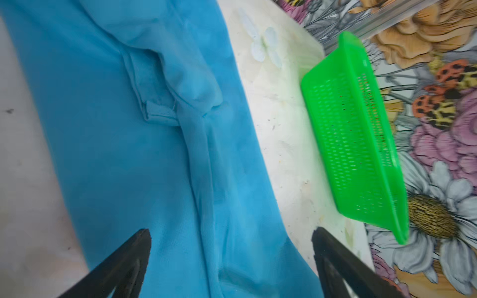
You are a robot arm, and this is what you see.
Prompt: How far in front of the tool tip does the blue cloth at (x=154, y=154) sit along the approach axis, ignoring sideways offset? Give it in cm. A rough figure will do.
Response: 6 cm.

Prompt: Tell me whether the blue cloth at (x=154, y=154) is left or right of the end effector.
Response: Left.

